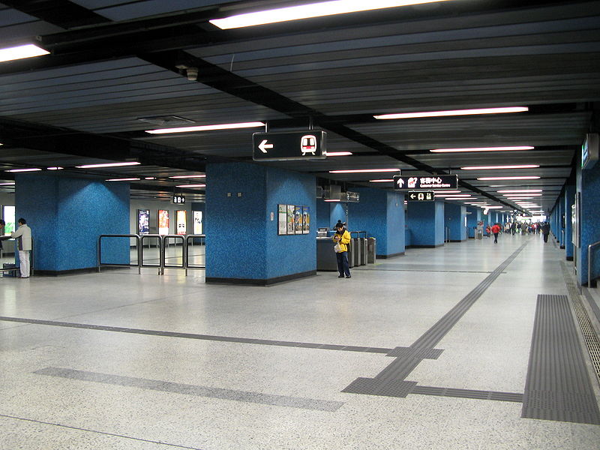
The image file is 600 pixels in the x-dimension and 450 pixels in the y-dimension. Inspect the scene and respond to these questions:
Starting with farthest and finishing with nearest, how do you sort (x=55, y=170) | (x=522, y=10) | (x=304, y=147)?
(x=55, y=170) > (x=304, y=147) > (x=522, y=10)

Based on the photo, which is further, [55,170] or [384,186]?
[384,186]

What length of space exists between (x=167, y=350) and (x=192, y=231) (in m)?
31.0

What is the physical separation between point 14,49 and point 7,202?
2148 centimetres

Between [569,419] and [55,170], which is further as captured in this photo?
[55,170]

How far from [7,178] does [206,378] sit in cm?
1309

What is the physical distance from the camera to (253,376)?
16.0 ft

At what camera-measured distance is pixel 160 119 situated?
7.36 m

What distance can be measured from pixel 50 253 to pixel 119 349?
9914 mm

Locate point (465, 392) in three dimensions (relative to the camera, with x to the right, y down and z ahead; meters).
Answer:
(1.31, 1.32, 4.41)

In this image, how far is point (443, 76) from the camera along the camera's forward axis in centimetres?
529

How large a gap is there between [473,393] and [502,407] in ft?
1.18

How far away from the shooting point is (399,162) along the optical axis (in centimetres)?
1259

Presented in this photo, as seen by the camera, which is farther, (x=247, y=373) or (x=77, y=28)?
(x=247, y=373)

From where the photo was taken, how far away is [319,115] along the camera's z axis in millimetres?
7316

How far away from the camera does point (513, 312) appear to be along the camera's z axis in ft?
27.4

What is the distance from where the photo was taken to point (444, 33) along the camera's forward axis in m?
4.14

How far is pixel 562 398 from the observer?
4.24 metres

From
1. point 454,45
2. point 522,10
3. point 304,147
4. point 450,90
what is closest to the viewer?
point 522,10

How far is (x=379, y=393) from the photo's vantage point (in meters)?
4.41

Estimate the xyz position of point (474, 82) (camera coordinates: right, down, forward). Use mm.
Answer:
(1714, -1405, 5488)

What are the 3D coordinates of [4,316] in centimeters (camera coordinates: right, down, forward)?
(-425, 132, 805)

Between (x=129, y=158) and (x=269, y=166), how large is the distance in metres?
2.96
